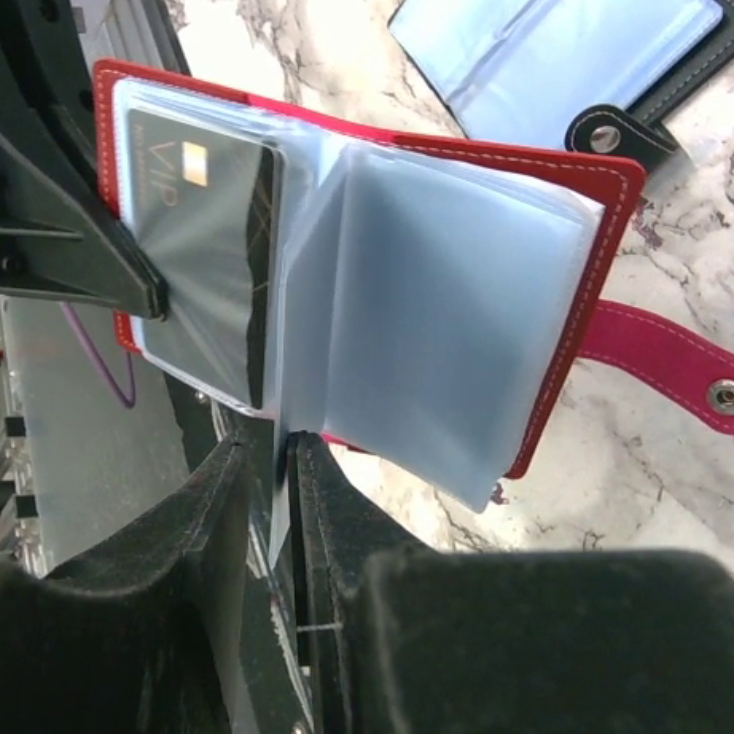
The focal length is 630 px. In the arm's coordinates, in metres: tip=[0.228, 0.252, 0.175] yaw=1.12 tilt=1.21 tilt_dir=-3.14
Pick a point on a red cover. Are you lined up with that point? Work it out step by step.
Red cover: pixel (609, 182)
Going straight down, the gripper lands at: (391, 442)
Offset right in the picture: about 0.066 m
Offset up in the picture: about 0.053 m
Picture right, in the arm's axes = (cos(yaw), sin(yaw)) = (cos(1.12), sin(1.12)) = (0.436, 0.900)
Picture up, in the arm's axes = (-sin(yaw), cos(yaw)) = (-0.900, 0.436)
Move = offset right * picture right + offset up * picture up = 0.066 * (0.436, 0.900) + 0.053 * (-0.900, 0.436) = (-0.019, 0.083) m
New position = tip + move = (0.228, 0.252) + (-0.019, 0.083) = (0.209, 0.335) m
Distance to move = sqrt((-0.019)^2 + 0.083^2) = 0.085 m
Lined up (within 0.02 m)? 0.085 >= 0.02, so no
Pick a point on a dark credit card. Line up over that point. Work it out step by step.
Dark credit card: pixel (203, 183)
Going straight down, the gripper lands at: (391, 442)
Offset right in the picture: about -0.020 m
Offset up in the picture: about 0.070 m
Picture right, in the arm's axes = (cos(yaw), sin(yaw)) = (cos(1.12), sin(1.12)) = (0.436, 0.900)
Picture up, in the arm's axes = (-sin(yaw), cos(yaw)) = (-0.900, 0.436)
Move = offset right * picture right + offset up * picture up = -0.020 * (0.436, 0.900) + 0.070 * (-0.900, 0.436) = (-0.072, 0.013) m
New position = tip + move = (0.228, 0.252) + (-0.072, 0.013) = (0.156, 0.265) m
Distance to move = sqrt((-0.072)^2 + 0.013^2) = 0.073 m
Lined up before the move (within 0.02 m)? 0.073 >= 0.02, so no
